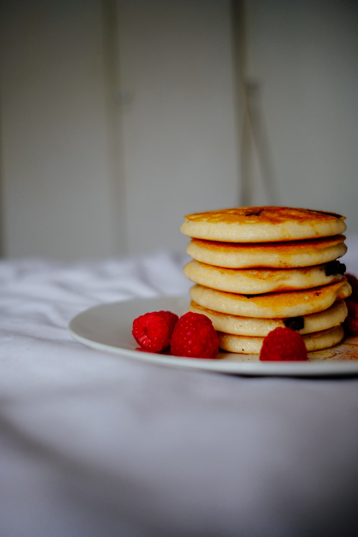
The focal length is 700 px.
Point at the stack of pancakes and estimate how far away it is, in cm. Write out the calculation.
Location: (269, 274)
Edges: (187, 250), (348, 295)
Span in pixels = sqrt((348 - 187)^2 + (295 - 250)^2) = 167 px
Actual span ≈ 8.2 cm
Depth = focal length * actual span / span in pixels = 700 * 8.2 / 167 = 34.4 cm
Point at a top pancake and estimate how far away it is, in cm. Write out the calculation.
Location: (262, 224)
Edges: (180, 227), (344, 224)
Span in pixels = sqrt((344 - 180)^2 + (227 - 224)^2) = 164 px
Actual span ≈ 8.1 cm
Depth = focal length * actual span / span in pixels = 700 * 8.1 / 164 = 34.6 cm
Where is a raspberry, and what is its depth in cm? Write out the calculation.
Location: (194, 337)
Edges: (175, 326), (218, 351)
Span in pixels = sqrt((218 - 175)^2 + (351 - 326)^2) = 50 px
Actual span ≈ 2.3 cm
Depth = focal length * actual span / span in pixels = 700 * 2.3 / 50 = 32.2 cm
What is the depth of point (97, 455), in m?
0.25
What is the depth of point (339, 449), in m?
0.25
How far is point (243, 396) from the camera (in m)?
0.28
